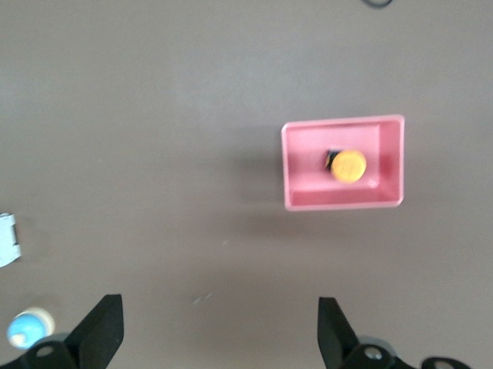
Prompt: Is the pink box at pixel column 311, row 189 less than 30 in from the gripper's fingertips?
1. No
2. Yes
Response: 2

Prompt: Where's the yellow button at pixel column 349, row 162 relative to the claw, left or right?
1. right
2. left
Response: 1

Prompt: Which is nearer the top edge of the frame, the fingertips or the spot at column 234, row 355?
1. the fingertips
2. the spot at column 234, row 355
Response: 1

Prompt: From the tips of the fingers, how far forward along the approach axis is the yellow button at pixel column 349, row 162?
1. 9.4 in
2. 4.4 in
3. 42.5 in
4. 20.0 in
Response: 1

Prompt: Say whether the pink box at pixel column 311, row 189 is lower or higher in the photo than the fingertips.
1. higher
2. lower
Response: 1

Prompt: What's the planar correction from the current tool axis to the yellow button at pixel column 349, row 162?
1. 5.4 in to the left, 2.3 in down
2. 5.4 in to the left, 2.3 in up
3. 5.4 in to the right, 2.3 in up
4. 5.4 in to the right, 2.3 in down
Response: 3

